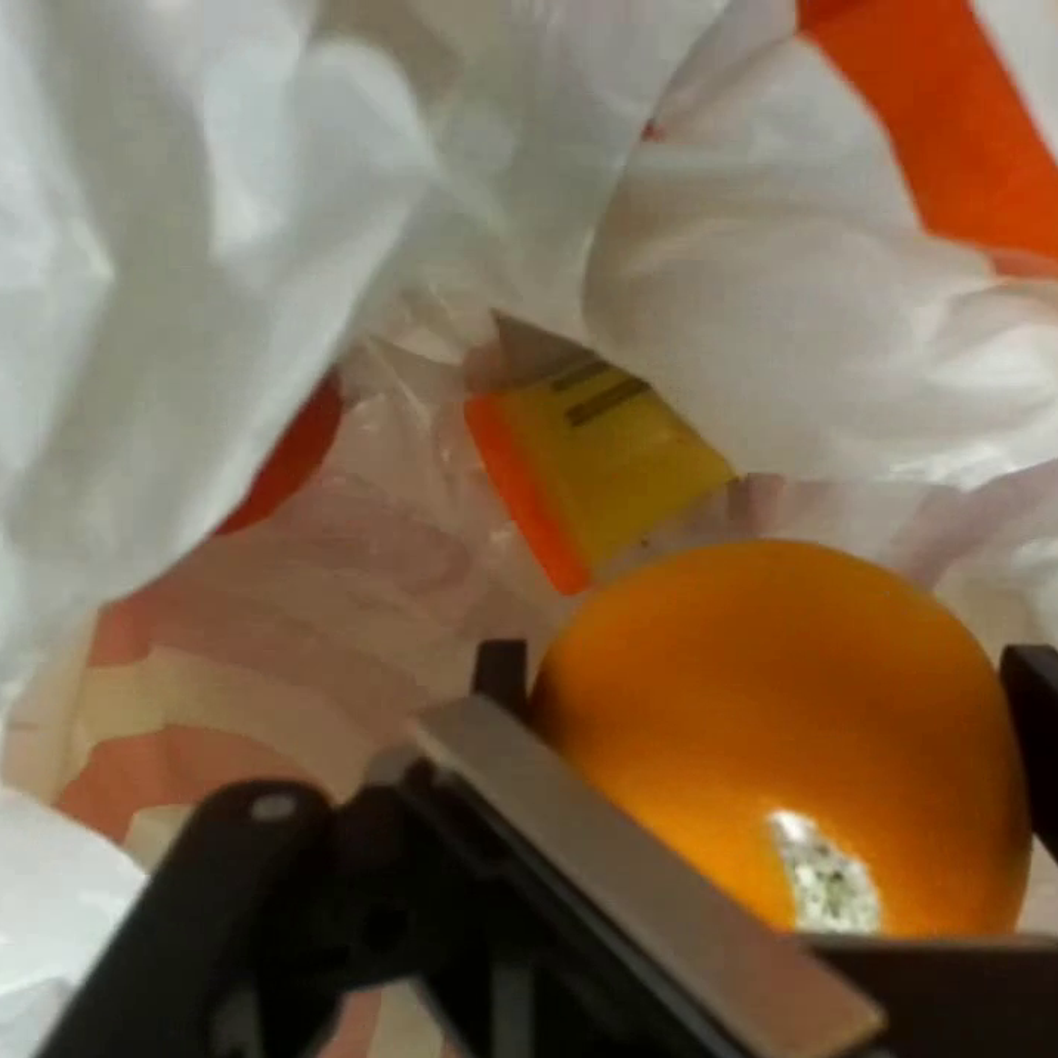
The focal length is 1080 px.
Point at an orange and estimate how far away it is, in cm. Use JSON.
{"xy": [766, 684], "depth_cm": 13.0}
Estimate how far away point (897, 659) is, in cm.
13.4
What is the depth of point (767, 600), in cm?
13.8
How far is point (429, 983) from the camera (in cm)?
11.5
